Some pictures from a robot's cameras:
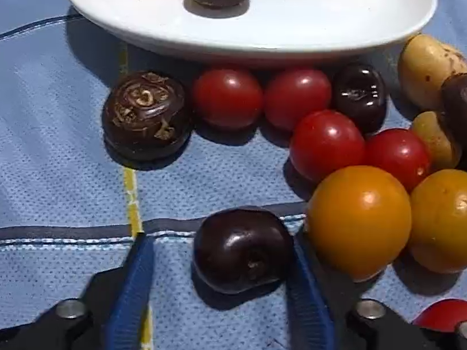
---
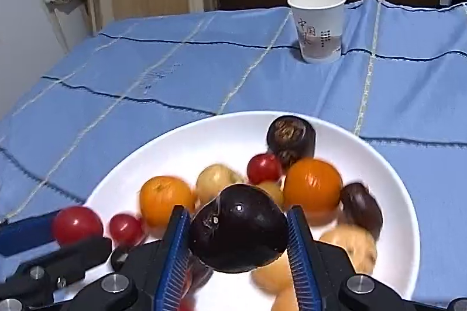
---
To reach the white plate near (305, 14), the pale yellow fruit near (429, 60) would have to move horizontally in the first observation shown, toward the left.
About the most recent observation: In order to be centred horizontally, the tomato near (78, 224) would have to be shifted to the right.
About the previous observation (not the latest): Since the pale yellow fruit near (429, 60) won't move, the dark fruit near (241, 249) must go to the right in the image to meet it.
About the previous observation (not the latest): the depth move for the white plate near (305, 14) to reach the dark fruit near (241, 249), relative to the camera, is closer
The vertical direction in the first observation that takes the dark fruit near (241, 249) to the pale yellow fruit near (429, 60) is up.
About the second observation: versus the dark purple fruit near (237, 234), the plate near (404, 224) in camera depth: farther
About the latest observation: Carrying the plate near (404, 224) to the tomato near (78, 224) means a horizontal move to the left in the frame.
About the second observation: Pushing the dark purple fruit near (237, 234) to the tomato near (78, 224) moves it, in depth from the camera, farther
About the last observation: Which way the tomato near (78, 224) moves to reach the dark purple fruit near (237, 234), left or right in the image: right.
